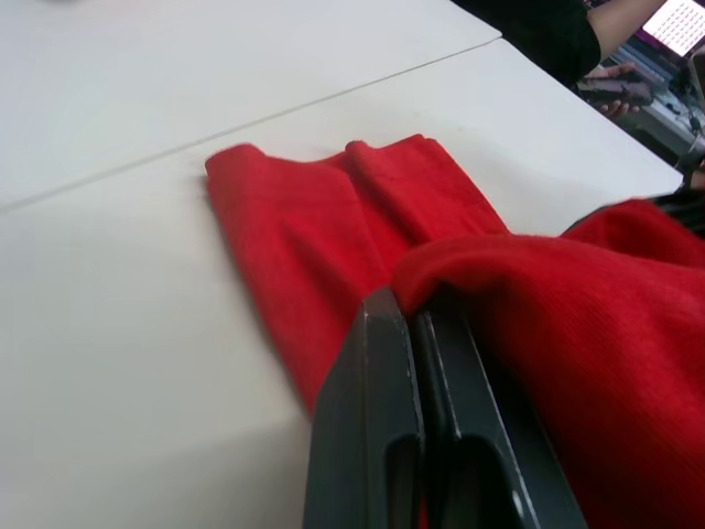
What's the z-distance of the spot at x=100, y=162 from the camera? No need to be exact.
16cm

the spot at x=453, y=352 vs the spot at x=257, y=402, which is further away
The spot at x=257, y=402

For this image, determine the depth of the spot at x=454, y=208. No need to be exact.
23cm

Find the distance between the spot at x=453, y=352 and the spot at x=597, y=308. No need to be exact.
2cm

